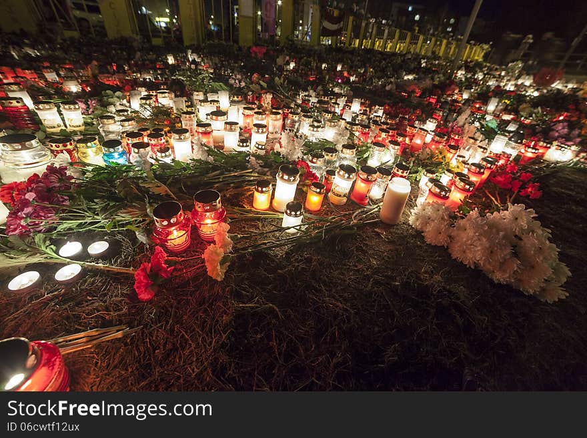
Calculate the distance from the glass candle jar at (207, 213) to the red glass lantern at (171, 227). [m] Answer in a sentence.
The real-world distance between the glass candle jar at (207, 213) and the red glass lantern at (171, 227) is approximately 0.093m.
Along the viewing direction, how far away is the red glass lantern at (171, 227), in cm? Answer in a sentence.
Measured from the camera, the red glass lantern at (171, 227) is 63.6cm away.
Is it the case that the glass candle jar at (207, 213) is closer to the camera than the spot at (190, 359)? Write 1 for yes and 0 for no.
0
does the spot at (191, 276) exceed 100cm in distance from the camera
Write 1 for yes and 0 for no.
0
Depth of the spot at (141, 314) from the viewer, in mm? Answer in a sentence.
The spot at (141, 314) has a depth from the camera of 604mm.
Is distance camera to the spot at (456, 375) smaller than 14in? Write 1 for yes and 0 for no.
0
